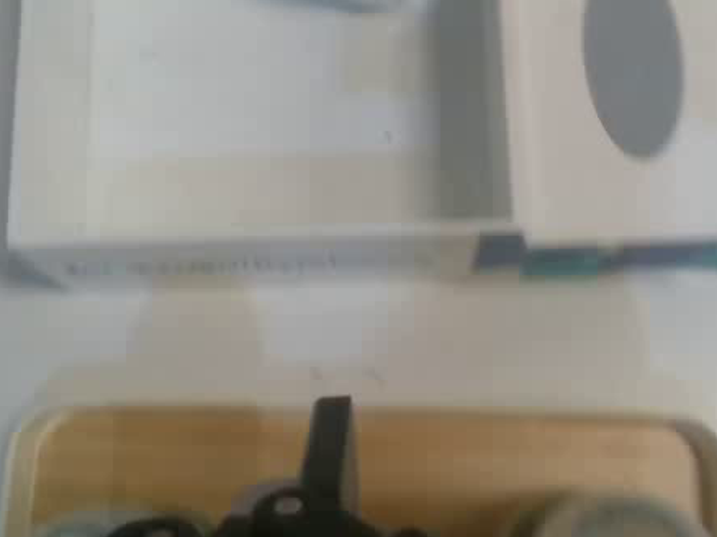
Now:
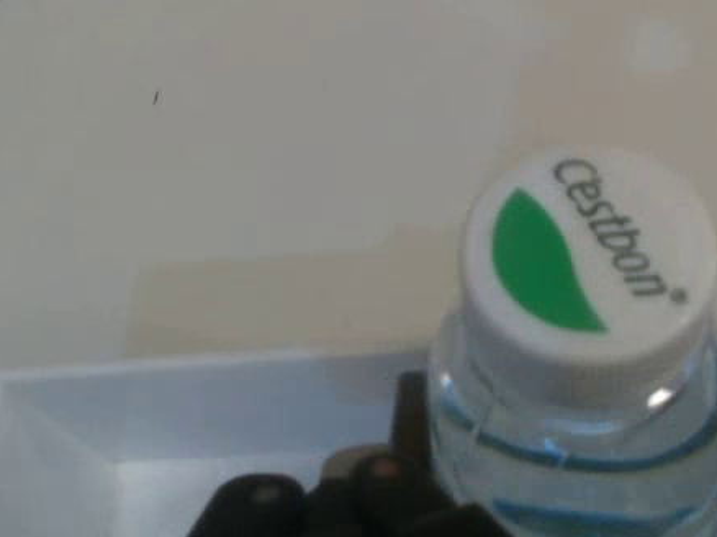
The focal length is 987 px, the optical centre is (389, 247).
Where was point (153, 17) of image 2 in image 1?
out of view
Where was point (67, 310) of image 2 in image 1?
out of view
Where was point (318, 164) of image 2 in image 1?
out of view
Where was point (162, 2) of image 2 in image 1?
out of view
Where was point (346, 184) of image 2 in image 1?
out of view
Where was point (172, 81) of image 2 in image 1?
out of view
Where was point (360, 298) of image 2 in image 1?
out of view
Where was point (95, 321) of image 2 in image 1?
out of view
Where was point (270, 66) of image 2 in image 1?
out of view
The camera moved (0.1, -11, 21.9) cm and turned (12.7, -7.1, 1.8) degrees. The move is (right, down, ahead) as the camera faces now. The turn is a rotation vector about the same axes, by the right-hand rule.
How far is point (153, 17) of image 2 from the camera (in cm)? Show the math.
Match in image 1: out of view, so can't triangulate
Depth ≈ 40.1 cm
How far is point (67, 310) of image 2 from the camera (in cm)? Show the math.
Match in image 1: out of view, so can't triangulate
Depth ≈ 34.3 cm
